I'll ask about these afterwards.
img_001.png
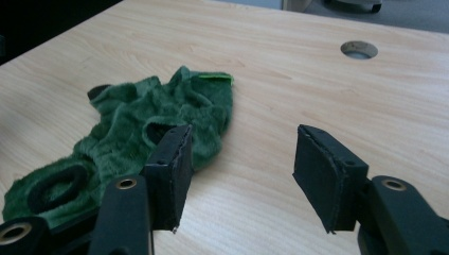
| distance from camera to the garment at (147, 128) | 9.6 inches. |
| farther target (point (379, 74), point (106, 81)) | Point (106, 81). |
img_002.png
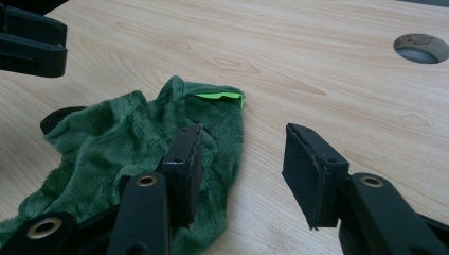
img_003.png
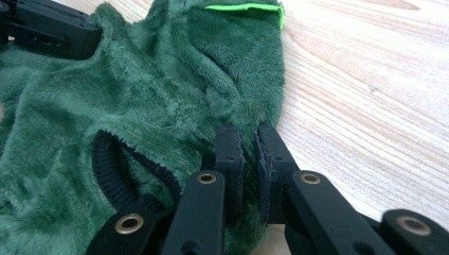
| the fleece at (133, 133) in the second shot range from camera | 8.1 inches. |
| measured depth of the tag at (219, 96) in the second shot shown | 8.0 inches. |
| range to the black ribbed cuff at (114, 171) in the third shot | 3.4 inches. |
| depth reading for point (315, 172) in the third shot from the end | 3.3 inches. |
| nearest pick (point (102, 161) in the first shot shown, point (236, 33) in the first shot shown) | Point (102, 161) in the first shot shown. |
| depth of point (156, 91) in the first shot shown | 11.5 inches. |
